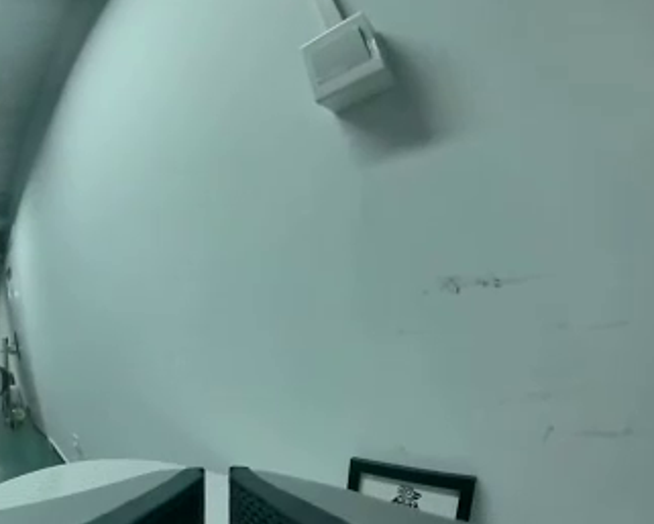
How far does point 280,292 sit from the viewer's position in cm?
43.7

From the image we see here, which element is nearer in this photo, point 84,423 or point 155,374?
point 155,374

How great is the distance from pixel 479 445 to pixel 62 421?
83.39 inches

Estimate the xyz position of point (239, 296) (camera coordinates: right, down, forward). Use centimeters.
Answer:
(-13.7, 5.4, 47.7)

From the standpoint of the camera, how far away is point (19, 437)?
5.399 feet

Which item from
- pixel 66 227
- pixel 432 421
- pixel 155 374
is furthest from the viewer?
pixel 66 227

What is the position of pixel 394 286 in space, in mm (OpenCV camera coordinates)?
(75, 26, 361)

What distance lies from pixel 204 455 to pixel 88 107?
1151 millimetres

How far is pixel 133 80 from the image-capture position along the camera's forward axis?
2.116ft

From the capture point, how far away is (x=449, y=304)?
332 millimetres

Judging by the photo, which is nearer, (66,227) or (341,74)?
(341,74)

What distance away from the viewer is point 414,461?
0.33m

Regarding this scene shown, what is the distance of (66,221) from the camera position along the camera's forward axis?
95.3 centimetres

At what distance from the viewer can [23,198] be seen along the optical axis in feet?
4.96

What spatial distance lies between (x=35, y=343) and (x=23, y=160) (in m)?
1.43

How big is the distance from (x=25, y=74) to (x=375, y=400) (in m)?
2.21

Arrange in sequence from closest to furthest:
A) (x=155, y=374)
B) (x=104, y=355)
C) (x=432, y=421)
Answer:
(x=432, y=421) < (x=155, y=374) < (x=104, y=355)

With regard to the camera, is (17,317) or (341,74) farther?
(17,317)

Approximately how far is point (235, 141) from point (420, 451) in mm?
505

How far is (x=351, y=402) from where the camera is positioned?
0.38 metres

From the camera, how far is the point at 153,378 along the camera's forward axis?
2.041 feet

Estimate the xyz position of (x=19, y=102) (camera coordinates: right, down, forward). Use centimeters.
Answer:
(-175.6, -114.1, 122.2)

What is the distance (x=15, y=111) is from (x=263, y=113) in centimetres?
212.9
